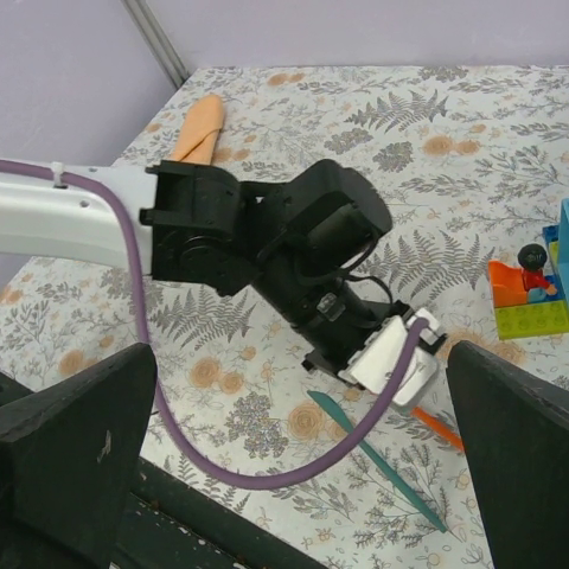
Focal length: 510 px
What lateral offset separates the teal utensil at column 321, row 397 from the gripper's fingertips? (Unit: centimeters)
Right 2 cm.
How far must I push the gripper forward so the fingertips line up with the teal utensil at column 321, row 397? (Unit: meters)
Around 0.17 m.
